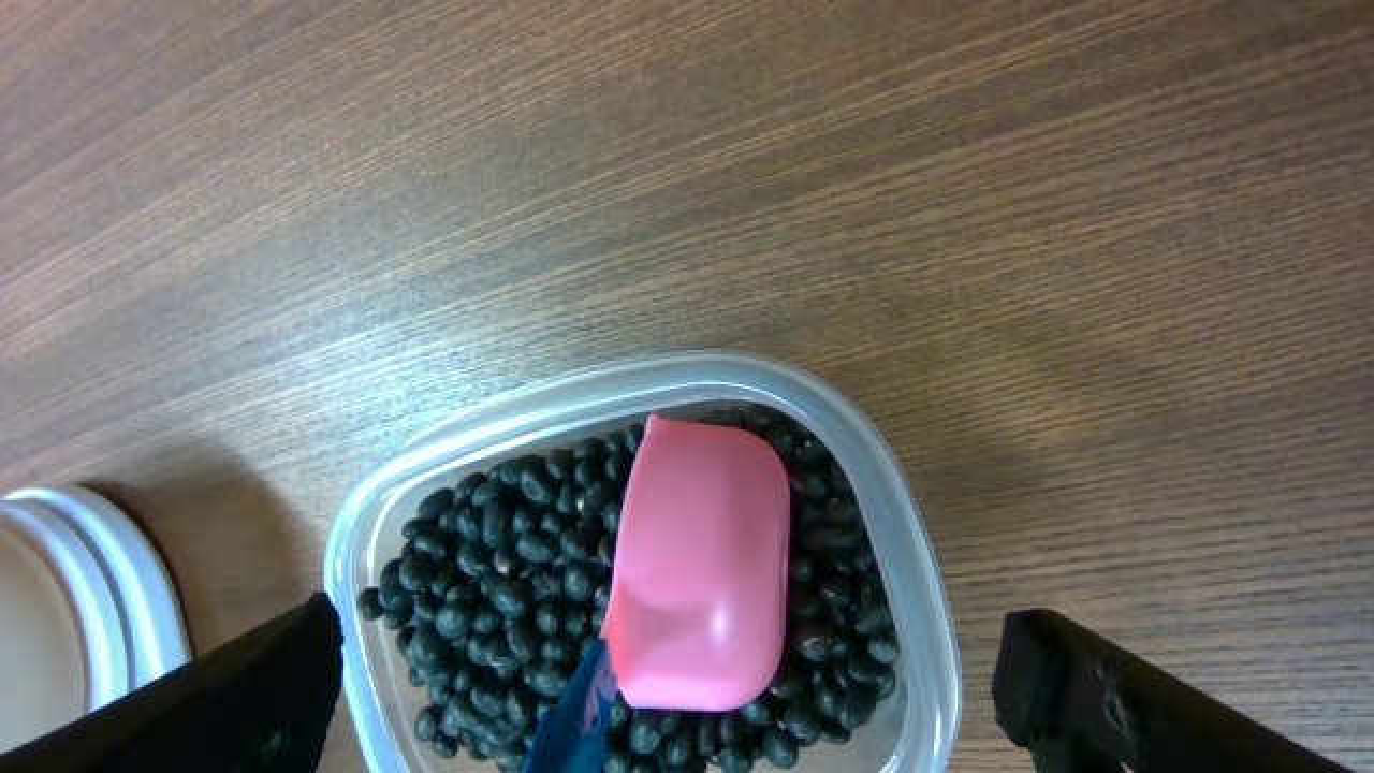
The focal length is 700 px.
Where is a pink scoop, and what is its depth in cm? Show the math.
Location: (694, 625)
Opposite edges: (682, 709), (724, 427)
Size in the image = √((724 - 682)² + (709 - 427)²) = 285 px
Physical size ≈ 6.7 cm
Depth = focal length × physical size / size in the image = 700 × 6.7 / 285 = 16.5 cm
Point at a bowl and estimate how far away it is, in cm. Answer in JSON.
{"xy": [683, 385], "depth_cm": 15.9}
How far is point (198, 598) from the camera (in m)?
0.325
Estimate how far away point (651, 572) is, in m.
0.157
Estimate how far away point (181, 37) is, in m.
0.314
